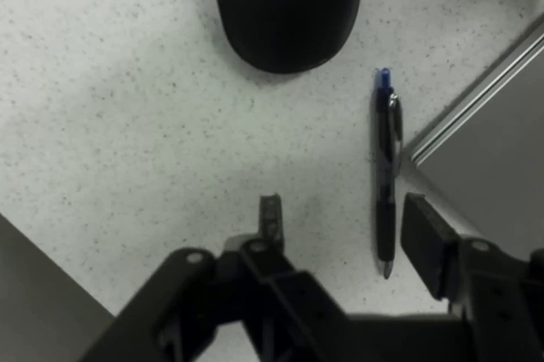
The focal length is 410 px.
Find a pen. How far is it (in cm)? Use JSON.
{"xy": [389, 121], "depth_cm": 21.9}
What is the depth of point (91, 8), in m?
0.174
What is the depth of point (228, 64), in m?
0.194
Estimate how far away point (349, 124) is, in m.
0.220
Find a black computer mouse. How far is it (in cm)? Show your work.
Position in the image: (287, 6)
Endpoints: (222, 20), (354, 20)
Size in pixels = 354 - 222 = 132 px
Real size ≈ 5.6 cm
Distance = focal length * real size / size in pixels = 410 * 5.6 / 132 = 17.4 cm
